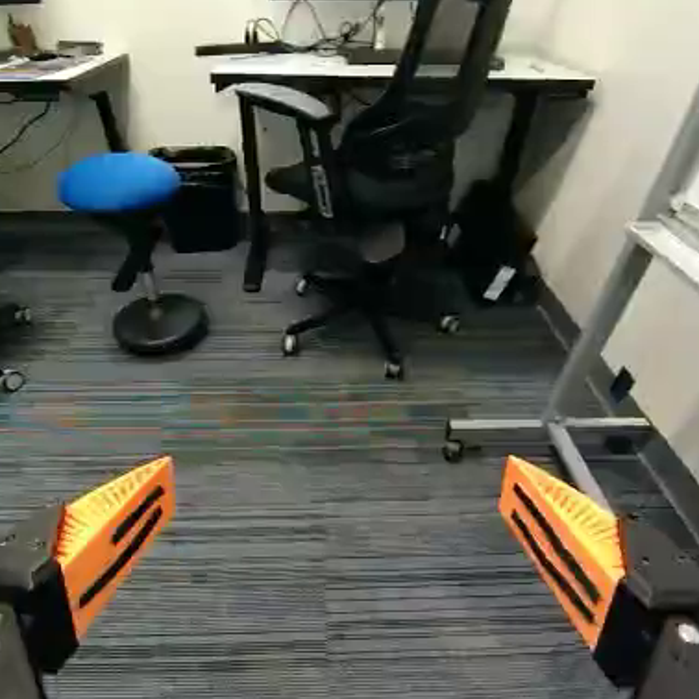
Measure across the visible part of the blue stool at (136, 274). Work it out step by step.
Actual span ≈ 60.7 cm
Endpoints: (112, 154), (153, 353)
Apparent span = √((153 − 112)² + (353 − 154)²) = 203 px
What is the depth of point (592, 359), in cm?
102.3
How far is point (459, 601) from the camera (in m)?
0.940
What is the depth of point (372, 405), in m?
1.377
